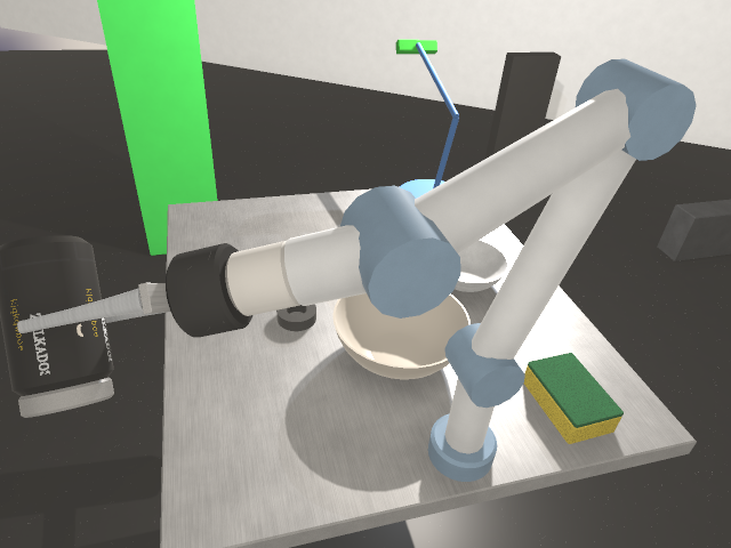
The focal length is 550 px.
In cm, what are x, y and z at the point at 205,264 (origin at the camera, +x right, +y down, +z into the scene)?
(-10.4, -0.6, 35.9)

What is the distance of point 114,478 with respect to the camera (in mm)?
1415

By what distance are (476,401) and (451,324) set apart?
26.0 centimetres

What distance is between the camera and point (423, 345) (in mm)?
832

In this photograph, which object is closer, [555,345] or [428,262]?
[428,262]

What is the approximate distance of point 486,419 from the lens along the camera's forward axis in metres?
0.612

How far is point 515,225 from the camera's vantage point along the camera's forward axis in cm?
256.4

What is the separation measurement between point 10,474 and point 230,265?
1.425 m

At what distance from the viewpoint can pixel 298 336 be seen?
0.838m

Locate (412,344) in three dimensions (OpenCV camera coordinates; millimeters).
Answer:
(72, 106, 833)

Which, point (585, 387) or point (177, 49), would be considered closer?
point (585, 387)

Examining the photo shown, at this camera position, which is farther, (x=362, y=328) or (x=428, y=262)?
(x=362, y=328)

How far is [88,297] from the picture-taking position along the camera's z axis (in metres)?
0.398

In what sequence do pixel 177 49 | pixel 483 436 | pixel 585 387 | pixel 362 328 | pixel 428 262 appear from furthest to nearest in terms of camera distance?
1. pixel 177 49
2. pixel 362 328
3. pixel 585 387
4. pixel 483 436
5. pixel 428 262

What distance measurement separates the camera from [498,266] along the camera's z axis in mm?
970

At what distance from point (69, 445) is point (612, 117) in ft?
5.147

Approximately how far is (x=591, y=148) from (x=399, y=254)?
0.182 metres

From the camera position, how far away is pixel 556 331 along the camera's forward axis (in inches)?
34.72

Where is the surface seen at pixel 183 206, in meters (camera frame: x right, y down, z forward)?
(-0.373, -0.139, 1.127)

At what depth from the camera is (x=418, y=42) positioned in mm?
1215

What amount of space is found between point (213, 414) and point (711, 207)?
2380 mm

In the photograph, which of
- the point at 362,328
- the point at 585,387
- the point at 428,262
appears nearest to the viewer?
the point at 428,262

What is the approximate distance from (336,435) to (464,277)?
0.403 metres
